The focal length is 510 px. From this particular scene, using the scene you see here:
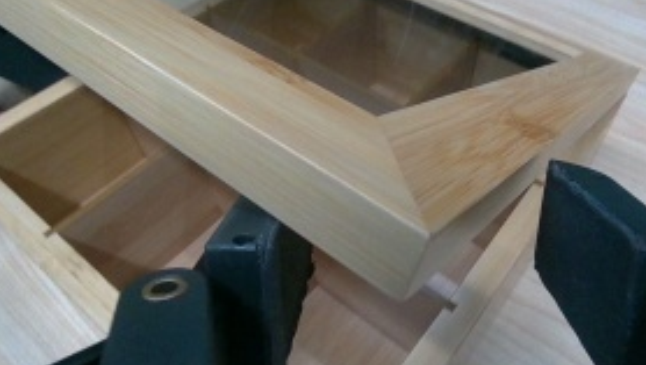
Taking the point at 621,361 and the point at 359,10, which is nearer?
the point at 621,361

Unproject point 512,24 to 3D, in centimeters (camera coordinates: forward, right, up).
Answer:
(25.9, 10.1, 8.4)

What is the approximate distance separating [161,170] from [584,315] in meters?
0.196

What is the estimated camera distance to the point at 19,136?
25.5cm

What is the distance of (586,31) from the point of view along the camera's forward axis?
383mm

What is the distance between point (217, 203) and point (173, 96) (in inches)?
7.02

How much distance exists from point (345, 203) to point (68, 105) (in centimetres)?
22.7

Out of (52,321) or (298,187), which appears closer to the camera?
(298,187)

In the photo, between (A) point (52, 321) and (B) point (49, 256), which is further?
(A) point (52, 321)

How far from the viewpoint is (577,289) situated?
8.2cm

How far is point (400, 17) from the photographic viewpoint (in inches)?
11.68

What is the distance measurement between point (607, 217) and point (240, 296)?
0.185 ft

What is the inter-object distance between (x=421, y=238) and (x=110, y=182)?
0.887 feet

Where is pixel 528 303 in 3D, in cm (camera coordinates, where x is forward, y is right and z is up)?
(24.7, 10.4, -6.1)

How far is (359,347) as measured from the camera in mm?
236

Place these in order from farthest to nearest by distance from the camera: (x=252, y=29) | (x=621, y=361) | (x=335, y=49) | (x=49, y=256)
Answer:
(x=252, y=29), (x=335, y=49), (x=49, y=256), (x=621, y=361)

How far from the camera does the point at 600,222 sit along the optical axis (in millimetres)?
74

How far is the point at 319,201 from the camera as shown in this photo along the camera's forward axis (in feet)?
0.277

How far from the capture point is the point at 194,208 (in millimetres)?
264

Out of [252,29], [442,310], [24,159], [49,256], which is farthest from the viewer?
[252,29]

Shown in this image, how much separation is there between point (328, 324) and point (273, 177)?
17.0cm

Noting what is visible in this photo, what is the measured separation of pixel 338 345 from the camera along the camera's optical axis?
238mm

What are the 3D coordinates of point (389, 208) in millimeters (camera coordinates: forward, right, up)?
(77, 10, -4)
